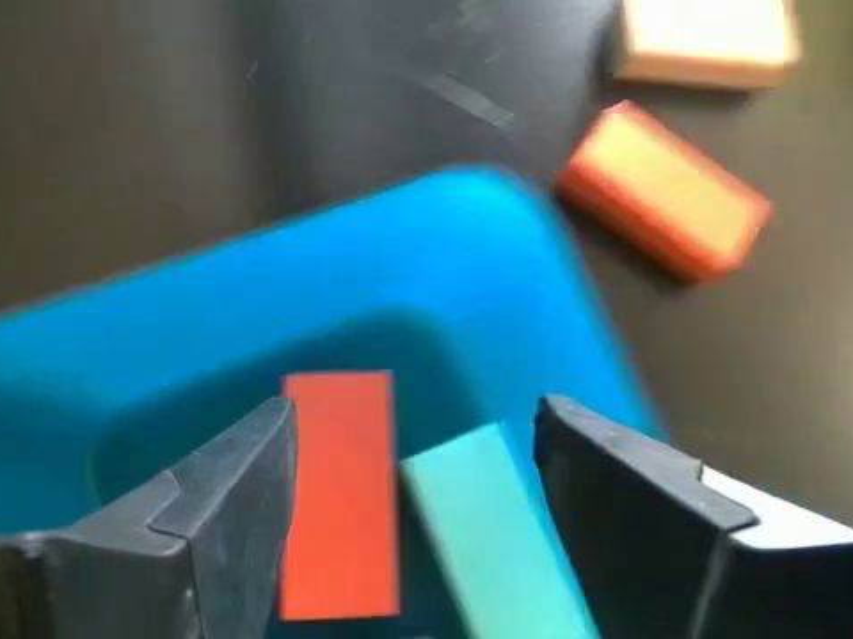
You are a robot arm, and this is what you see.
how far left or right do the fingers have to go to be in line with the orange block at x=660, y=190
Right by 0.079m
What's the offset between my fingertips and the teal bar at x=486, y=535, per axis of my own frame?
Right by 0.018m, down by 0.044m, forward by 0.018m
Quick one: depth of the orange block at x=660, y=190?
~0.177m
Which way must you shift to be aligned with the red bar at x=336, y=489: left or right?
Left
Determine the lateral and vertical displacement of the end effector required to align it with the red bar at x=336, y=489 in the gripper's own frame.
Left by 0.018m, down by 0.030m
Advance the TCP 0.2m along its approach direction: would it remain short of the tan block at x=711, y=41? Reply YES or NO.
NO
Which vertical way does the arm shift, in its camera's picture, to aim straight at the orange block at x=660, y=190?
Up
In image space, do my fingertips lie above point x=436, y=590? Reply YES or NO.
YES
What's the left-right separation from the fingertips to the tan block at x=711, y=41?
Right by 0.106m
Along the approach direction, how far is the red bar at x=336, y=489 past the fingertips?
~0.019m
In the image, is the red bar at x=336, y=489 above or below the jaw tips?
Below
